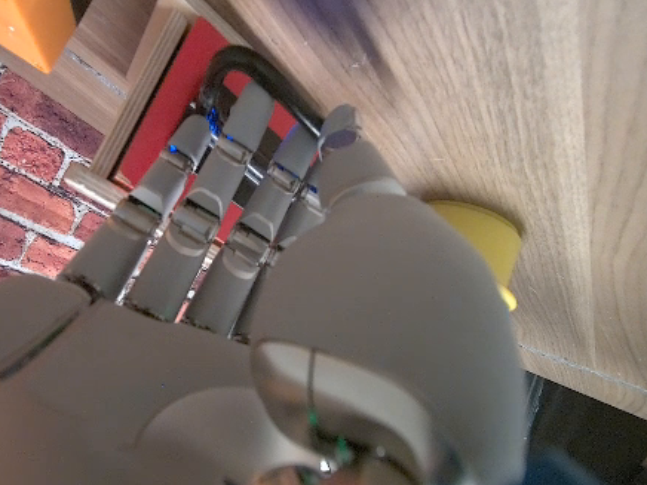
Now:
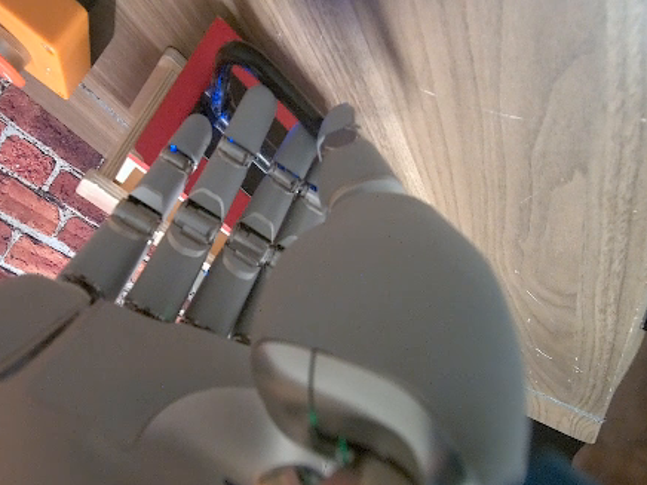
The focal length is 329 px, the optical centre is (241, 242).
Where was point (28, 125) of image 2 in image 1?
[31, 114]
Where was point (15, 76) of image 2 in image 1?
out of view
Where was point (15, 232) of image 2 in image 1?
[29, 233]
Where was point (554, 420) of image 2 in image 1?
out of view
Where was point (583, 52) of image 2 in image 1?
out of view
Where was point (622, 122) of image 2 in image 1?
out of view
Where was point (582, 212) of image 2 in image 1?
out of view
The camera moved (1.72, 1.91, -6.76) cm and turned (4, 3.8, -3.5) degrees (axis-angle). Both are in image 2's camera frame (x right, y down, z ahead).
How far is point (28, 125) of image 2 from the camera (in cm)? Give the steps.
Match in image 1: (31, 114)
Lens distortion: small, but non-square pixels can throw off triangulation
Depth by eye ≈ 59.3 cm
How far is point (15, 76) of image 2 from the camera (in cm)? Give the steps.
Match in image 1: out of view, so can't triangulate
Depth by eye ≈ 21.2 cm
